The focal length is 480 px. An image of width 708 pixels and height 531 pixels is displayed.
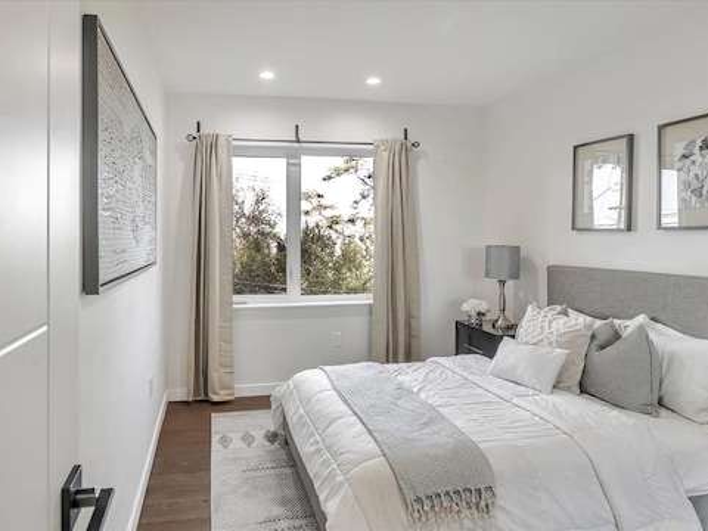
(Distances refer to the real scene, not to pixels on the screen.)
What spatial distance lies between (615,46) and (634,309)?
5.65ft

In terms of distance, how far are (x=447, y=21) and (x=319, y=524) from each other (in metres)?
2.79

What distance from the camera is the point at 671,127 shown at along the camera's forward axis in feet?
9.29

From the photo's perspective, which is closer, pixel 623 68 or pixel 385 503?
pixel 385 503

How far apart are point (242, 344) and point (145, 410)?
1.58 meters

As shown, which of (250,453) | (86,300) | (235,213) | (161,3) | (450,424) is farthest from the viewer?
(235,213)

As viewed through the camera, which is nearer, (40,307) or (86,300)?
(40,307)

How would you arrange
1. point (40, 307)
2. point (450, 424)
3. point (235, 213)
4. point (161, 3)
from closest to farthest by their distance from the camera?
point (40, 307) → point (450, 424) → point (161, 3) → point (235, 213)

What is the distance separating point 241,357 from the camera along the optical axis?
4332 millimetres

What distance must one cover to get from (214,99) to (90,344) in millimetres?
3255

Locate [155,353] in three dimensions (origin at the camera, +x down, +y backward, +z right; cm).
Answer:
(62, -339, -141)

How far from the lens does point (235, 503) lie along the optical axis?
101 inches

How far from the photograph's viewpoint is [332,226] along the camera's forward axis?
4.63 meters

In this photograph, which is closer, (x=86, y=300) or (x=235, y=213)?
(x=86, y=300)

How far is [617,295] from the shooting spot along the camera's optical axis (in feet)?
10.1

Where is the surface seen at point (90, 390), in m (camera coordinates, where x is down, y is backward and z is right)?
(0.38, -1.46, -0.80)

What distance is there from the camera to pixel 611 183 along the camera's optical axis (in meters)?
3.27

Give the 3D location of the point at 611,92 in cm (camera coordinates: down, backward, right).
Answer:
(-116, -329, 172)

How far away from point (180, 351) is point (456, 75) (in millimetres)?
3268

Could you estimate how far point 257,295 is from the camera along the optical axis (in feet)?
14.7

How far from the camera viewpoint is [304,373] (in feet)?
10.1

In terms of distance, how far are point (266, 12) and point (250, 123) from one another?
161 cm

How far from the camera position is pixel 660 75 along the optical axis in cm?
293
